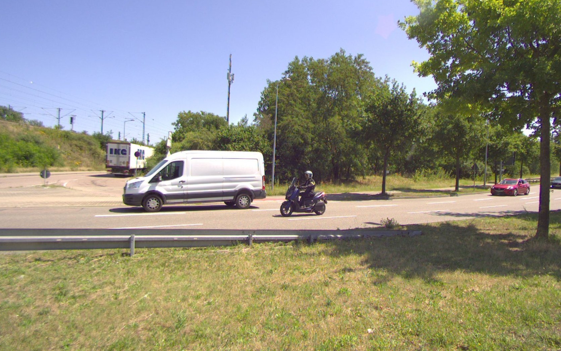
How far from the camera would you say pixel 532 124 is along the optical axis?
26.9ft

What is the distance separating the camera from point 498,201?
19111mm

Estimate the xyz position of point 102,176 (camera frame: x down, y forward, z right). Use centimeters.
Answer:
(9, 3618, -1900)

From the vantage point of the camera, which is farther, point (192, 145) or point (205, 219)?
point (192, 145)

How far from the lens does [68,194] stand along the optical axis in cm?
1807

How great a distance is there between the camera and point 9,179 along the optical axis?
2650 centimetres

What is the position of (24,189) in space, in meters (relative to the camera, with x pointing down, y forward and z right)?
(0.77, 20.29, -15.17)

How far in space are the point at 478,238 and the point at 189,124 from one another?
1805 inches

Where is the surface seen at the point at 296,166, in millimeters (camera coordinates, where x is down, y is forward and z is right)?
(-822, 32983, 1583)

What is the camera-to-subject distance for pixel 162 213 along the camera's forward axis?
1184 cm

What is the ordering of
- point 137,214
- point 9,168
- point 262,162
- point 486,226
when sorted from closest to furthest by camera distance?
point 486,226, point 137,214, point 262,162, point 9,168

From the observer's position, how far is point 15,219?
10144 millimetres

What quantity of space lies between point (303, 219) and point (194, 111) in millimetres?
41422

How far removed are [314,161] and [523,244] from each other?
84.3ft

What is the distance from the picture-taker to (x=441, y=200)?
20.0 meters

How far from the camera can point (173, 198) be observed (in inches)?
528

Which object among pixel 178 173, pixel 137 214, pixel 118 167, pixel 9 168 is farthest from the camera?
pixel 118 167

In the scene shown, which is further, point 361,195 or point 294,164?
point 294,164

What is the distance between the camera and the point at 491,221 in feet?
32.2

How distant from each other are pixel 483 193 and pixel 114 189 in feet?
93.5

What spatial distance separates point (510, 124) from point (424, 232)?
3.78m

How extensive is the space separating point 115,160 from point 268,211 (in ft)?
105

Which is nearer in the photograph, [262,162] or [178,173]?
[178,173]
